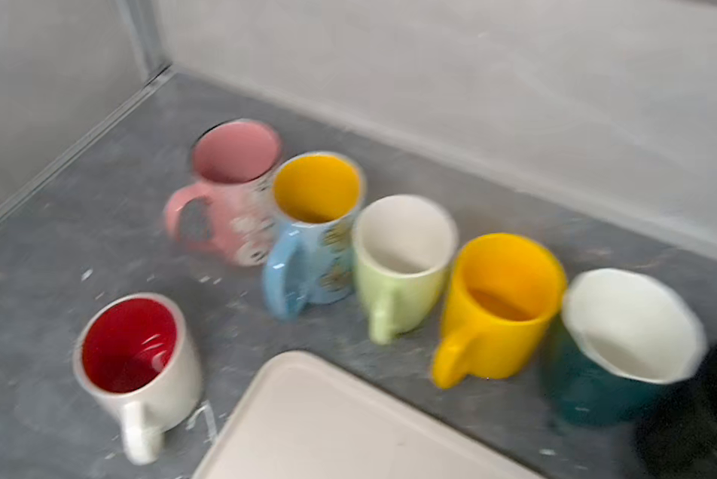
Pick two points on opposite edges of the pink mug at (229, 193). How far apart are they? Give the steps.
Actual size ~ 13.0 cm
Edge pixels: (210, 250), (255, 120)
Apparent size = sqrt((255 - 210)**2 + (250 - 120)**2) = 138 px
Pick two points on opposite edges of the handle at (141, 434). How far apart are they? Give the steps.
Actual size ~ 4.7 cm
Edge pixels: (133, 401), (149, 463)
Apparent size = sqrt((149 - 133)**2 + (463 - 401)**2) = 64 px
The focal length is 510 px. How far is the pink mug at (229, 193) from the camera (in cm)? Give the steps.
Depth = focal length * actual size / apparent size = 510 * 13.0 / 138 = 48.0 cm
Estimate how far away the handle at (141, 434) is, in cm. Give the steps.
Depth = focal length * actual size / apparent size = 510 * 4.7 / 64 = 37.5 cm
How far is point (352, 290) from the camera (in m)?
0.510
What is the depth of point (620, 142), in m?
0.527
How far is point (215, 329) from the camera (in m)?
0.498
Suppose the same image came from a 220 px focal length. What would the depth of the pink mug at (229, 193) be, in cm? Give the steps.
Depth = focal length * actual size / apparent size = 220 * 13.0 / 138 = 20.7 cm
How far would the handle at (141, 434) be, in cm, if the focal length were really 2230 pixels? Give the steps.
Depth = focal length * actual size / apparent size = 2230 * 4.7 / 64 = 163.8 cm
